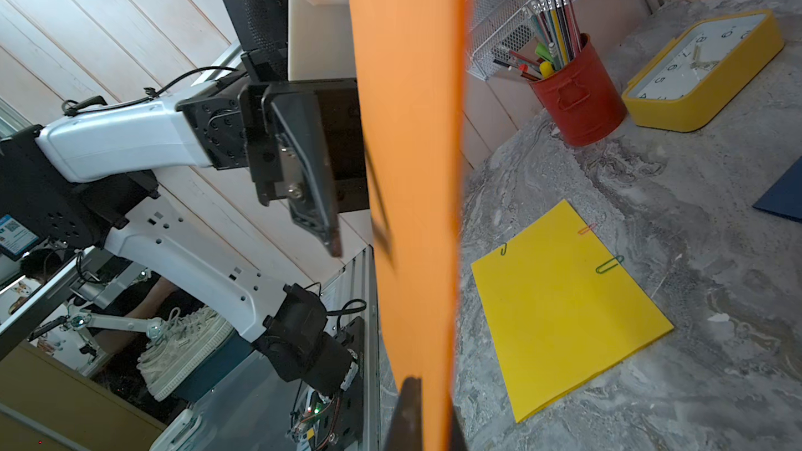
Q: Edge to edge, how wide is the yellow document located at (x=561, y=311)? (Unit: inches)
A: 5.9 in.
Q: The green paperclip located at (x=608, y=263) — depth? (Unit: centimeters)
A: 37.2 cm.
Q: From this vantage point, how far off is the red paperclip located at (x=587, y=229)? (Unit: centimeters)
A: 42.2 cm.
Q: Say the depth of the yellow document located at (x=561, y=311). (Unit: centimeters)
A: 37.0 cm.
